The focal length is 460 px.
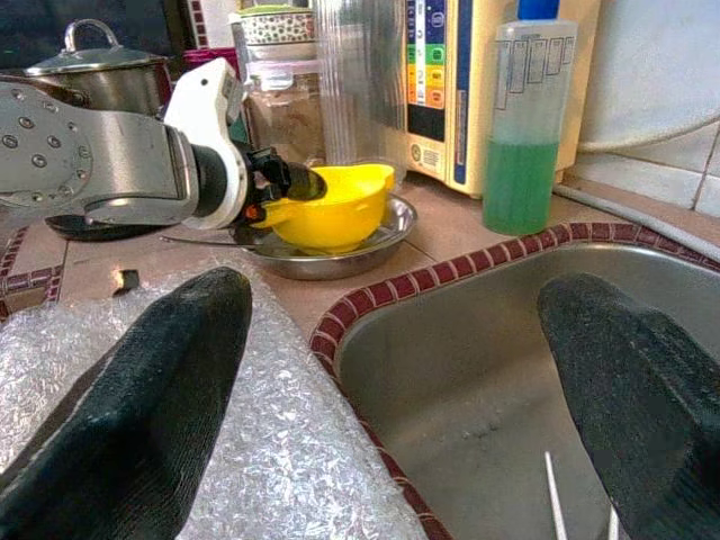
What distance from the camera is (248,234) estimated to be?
1.106ft

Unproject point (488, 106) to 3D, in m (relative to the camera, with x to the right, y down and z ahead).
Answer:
(0.111, -0.135, 0.385)

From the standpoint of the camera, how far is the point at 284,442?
0.617 feet

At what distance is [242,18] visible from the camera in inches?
19.58

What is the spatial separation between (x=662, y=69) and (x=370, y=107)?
279 millimetres

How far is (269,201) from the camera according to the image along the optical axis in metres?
0.323

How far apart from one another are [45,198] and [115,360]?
0.176 metres

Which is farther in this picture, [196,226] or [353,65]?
[353,65]

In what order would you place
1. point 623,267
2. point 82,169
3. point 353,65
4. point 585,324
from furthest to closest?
point 353,65
point 623,267
point 82,169
point 585,324

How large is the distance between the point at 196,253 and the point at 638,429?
0.399 metres

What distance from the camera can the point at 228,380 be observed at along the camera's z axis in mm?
87

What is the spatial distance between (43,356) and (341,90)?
0.360 m

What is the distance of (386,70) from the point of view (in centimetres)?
46.8

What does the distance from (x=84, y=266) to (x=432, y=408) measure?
33.8 centimetres

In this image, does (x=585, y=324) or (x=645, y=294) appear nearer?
(x=585, y=324)

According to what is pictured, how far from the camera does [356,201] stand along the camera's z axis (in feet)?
1.128

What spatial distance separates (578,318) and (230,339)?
0.218ft

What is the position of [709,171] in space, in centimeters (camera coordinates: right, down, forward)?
(31.9, -8.4, 40.8)

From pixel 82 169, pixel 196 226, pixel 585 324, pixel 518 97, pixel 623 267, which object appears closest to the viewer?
pixel 585 324

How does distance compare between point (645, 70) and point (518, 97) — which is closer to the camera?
point (518, 97)

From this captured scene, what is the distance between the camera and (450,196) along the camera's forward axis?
1.630 ft

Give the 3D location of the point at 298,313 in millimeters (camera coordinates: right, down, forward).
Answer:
(-42, 34, 313)

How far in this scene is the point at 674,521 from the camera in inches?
2.44
